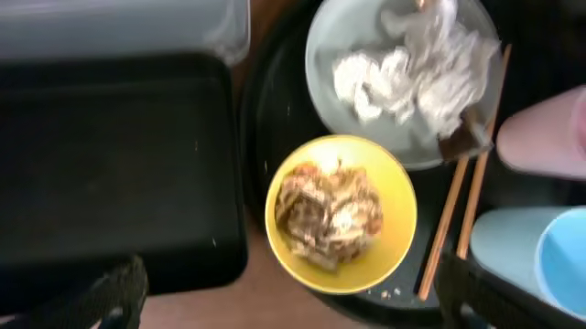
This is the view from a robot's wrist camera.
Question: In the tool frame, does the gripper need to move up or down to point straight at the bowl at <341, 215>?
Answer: Go down.

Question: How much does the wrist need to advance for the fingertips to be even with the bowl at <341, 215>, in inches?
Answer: Approximately 5.4 inches.

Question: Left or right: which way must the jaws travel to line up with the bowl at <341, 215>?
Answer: Right for the bowl at <341, 215>.

